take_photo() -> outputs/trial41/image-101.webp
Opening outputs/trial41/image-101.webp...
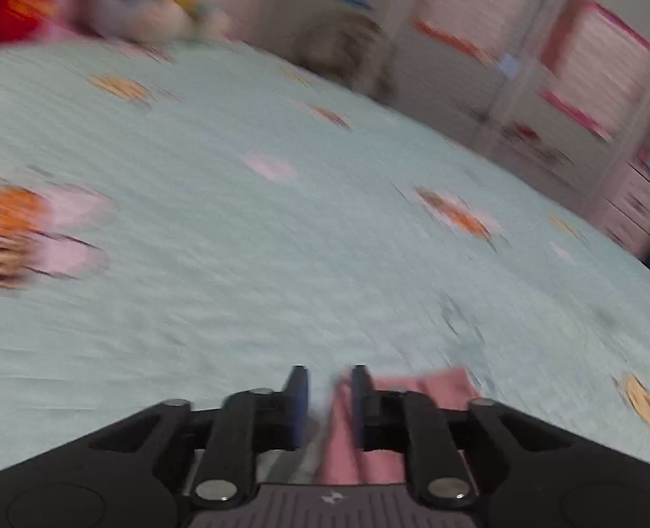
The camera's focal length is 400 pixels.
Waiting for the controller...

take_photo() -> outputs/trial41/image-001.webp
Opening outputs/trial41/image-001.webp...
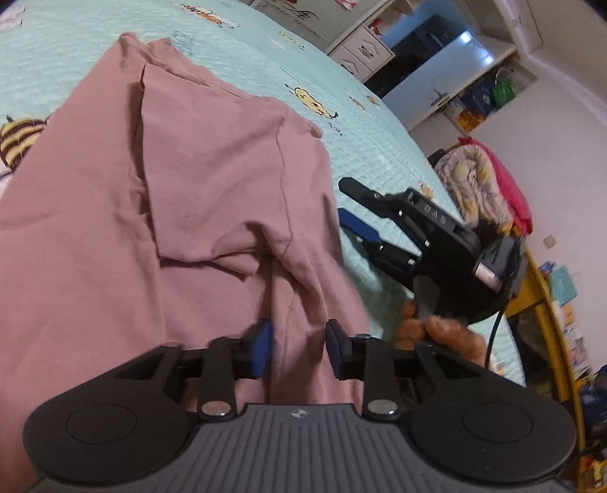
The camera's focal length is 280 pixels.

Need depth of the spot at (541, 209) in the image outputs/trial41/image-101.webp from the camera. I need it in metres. 0.829 m
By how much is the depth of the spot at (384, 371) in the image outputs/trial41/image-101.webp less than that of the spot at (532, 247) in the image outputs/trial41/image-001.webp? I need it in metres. 1.325 m
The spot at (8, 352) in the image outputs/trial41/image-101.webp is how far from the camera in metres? 0.132 m
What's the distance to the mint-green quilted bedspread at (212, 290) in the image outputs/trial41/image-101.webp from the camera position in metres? 0.221 m
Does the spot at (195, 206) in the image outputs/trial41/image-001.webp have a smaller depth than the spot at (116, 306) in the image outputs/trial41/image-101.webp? yes
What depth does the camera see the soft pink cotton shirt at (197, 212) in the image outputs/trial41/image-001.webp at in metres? 0.153 m
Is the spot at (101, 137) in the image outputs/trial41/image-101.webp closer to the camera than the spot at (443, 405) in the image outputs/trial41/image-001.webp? no
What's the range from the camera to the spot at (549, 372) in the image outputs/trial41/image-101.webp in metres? 0.285 m
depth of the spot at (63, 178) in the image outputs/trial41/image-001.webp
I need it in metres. 0.113 m
